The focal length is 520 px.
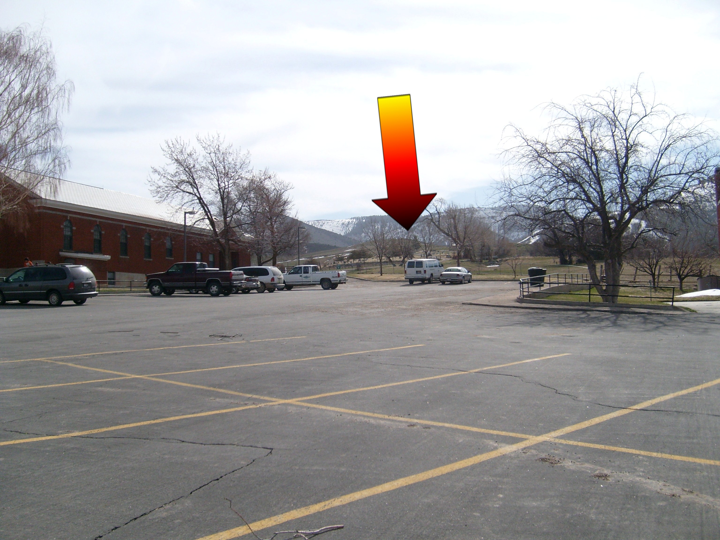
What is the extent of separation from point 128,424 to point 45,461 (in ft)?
3.85

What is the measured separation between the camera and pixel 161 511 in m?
3.81

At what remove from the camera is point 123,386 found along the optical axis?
7812 mm

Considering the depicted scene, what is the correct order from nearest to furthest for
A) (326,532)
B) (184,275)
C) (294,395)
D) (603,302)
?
1. (326,532)
2. (294,395)
3. (603,302)
4. (184,275)

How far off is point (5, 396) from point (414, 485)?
238 inches

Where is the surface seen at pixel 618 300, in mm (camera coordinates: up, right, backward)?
(-1574, 13508, -27422)

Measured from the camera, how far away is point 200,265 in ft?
109

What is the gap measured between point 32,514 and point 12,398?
4037mm

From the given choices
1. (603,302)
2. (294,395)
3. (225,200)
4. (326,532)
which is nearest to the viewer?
(326,532)

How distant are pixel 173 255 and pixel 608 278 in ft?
141

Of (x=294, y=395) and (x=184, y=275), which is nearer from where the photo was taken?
(x=294, y=395)

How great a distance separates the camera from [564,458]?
4824 mm

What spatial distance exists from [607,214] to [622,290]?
1295cm

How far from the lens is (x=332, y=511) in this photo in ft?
12.5

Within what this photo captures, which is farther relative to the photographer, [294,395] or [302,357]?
[302,357]

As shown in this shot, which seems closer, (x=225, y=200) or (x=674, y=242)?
(x=674, y=242)

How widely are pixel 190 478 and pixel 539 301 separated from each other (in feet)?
70.7

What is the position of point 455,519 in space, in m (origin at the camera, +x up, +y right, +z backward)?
(-1.75, 0.67, -3.68)

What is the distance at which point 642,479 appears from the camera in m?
4.36

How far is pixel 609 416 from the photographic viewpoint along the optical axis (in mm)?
6148

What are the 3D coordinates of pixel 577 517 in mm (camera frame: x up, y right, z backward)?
(-1747, 1539, -3709)

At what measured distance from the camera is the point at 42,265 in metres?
24.4

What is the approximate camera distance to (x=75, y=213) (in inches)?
1670
